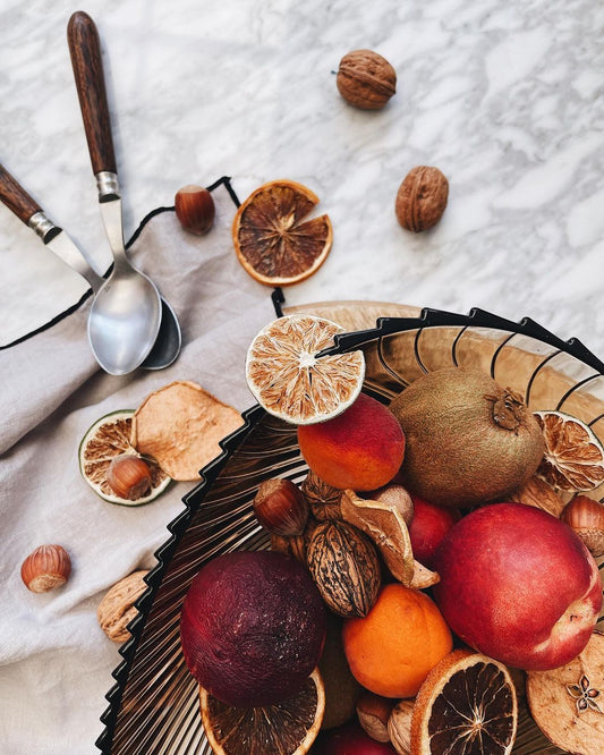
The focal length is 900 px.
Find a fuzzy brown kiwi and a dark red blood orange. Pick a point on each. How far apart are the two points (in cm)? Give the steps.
Fuzzy brown kiwi: at (466, 438), depth: about 40.9 cm
Dark red blood orange: at (252, 627), depth: about 38.2 cm
Gap across the image: about 12.4 cm
Depth gap = 40.9 - 38.2 = 2.7 cm
Straight-line distance = sqrt(gap across the image^2 + depth gap^2) = sqrt(12.4^2 + 2.7^2) = 12.7 cm
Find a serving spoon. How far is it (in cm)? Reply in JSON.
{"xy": [125, 283], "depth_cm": 53.8}
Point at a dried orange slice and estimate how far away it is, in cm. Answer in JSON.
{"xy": [302, 370], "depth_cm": 40.2}
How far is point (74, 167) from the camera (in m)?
0.562
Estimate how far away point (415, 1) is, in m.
0.574
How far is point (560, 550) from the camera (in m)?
0.396
